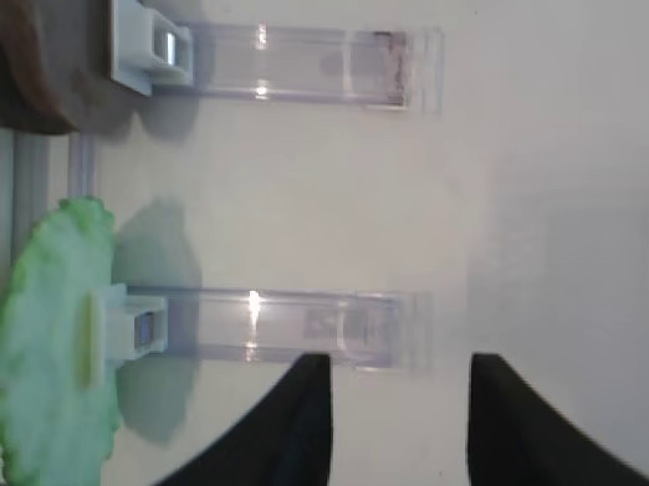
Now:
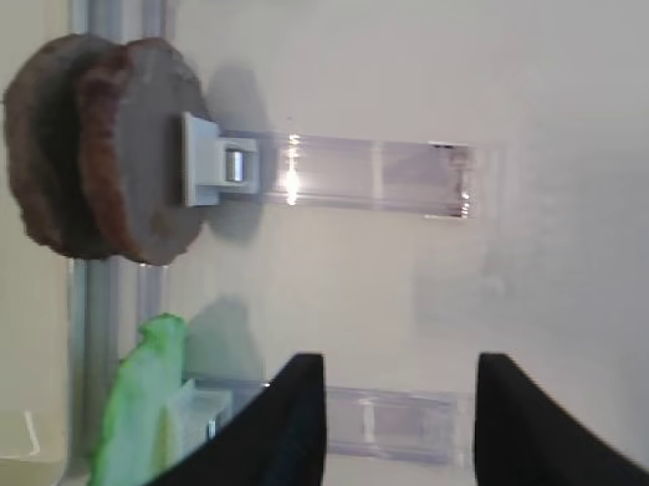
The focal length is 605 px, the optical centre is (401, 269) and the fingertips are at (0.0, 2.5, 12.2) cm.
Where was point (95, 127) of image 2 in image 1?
out of view
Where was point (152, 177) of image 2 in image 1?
[71, 29]
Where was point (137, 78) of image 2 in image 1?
out of view
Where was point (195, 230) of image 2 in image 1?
[124, 115]
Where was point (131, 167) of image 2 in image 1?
[47, 7]
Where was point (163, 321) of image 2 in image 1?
[88, 202]
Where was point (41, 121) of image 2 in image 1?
out of view
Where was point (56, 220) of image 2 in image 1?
out of view
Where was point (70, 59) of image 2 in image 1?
out of view
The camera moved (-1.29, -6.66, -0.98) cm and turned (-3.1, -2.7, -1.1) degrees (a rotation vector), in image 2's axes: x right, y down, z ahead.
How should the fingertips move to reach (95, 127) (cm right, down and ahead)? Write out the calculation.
Match in image 1: out of view, so can't triangulate
Depth by eye ≈ 20.5 cm
Right of the camera ≈ -10.2 cm
Down from the camera ≈ -4.8 cm
Offset = (right, down, depth) − fingertips = (-10.2, -4.8, 20.5) − (0.0, 2.5, 12.2) = (-10.2, -7.3, 8.3) cm
Between the fingers? no
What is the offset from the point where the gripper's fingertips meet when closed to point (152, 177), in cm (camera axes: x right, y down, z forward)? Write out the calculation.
Match in image 1: (71, 29)
Lens distortion: small
Without the rotation = (71, 29) rotated by (3.1, 2.7, 1.1) degrees = (105, -9)
Disparity in y = -9 − 177 = -186 px
Pixels from centre = -9 − 269 = -278 px
Depth = (focal length × move down − pixels from centre × move ahead) ÷ disparity = (605 × (-6.66) − (-278) × (-0.98)) ÷ (-186) = (-4029.3 − 272.44) ÷ (-186) = -4301.74 ÷ (-186) = 23.1 cm
Right of the camera = (x − centre x) × depth ÷ focal length = (152 − 401) × 23.1 ÷ 605 = -9.5 cm
Down from the camera = (y − centre y) × depth ÷ focal length = (177 − 269) × 23.1 ÷ 605 = -3.5 cm
Offset = (right, down, depth) − fingertips = (-9.5, -3.5, 23.1) − (0.0, 2.5, 12.2) = (-9.5, -6.0, 10.9) cm
Between the fingers? no
